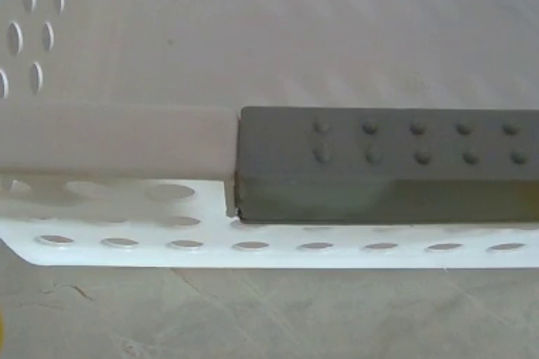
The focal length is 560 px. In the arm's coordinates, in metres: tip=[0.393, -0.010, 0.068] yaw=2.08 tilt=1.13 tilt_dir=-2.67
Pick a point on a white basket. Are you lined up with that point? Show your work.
White basket: at (40, 131)
Going straight down, the gripper lands at: (277, 309)
Offset right in the image ≈ -0.033 m
Offset up in the image ≈ 0.011 m
Image right, in the arm's axes = (cos(yaw), sin(yaw)) = (cos(2.08), sin(2.08)) = (-0.487, 0.873)
Image up, in the arm's axes = (-sin(yaw), cos(yaw)) = (-0.873, -0.487)
Move = offset right × image right + offset up × image up = -0.033 × (-0.487, 0.873) + 0.011 × (-0.873, -0.487) = (0.006, -0.034) m
Target = tip + move = (0.393, -0.010) + (0.006, -0.034) = (0.399, -0.044) m
Length of the move = √(0.006² + (-0.034)²) = 0.035 m
Lined up (within 0.02 m)? 0.035 ≥ 0.02, so no
